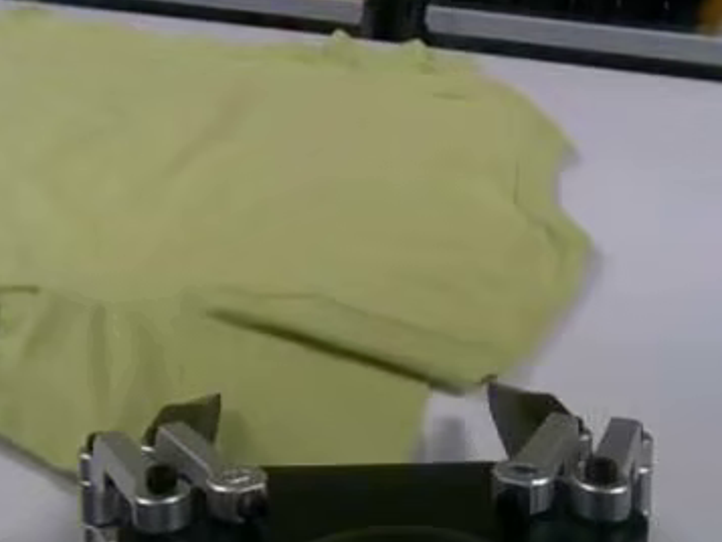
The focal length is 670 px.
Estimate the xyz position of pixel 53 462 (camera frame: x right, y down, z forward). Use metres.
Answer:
(-0.102, 0.063, 0.219)

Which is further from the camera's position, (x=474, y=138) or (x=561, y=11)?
(x=561, y=11)

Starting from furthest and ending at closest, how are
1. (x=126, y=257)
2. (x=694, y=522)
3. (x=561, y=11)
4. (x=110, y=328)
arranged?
1. (x=561, y=11)
2. (x=126, y=257)
3. (x=110, y=328)
4. (x=694, y=522)

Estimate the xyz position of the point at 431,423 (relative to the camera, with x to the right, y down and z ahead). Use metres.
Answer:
(0.026, 0.056, 0.250)

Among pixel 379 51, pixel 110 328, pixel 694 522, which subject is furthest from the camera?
pixel 379 51

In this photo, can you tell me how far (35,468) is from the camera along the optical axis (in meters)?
0.218

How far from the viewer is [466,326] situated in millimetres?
298

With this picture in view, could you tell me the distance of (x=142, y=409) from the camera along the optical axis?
9.51 inches

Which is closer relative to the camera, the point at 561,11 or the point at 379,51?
the point at 379,51

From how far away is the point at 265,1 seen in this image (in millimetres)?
1128

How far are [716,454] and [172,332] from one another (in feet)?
0.706

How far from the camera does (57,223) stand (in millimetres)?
340

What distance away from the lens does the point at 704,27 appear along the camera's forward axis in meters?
1.071

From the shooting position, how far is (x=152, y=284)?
0.305 metres

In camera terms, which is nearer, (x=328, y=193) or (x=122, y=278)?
(x=122, y=278)

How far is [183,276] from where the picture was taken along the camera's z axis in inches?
12.28

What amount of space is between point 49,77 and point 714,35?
99.7 cm

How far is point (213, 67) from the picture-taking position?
0.555 metres

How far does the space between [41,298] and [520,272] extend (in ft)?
0.738

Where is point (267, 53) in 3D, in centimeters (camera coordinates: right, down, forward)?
(-8.4, -19.4, 59.4)

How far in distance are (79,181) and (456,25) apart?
851mm

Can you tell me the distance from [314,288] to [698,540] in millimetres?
179

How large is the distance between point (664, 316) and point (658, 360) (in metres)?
0.036
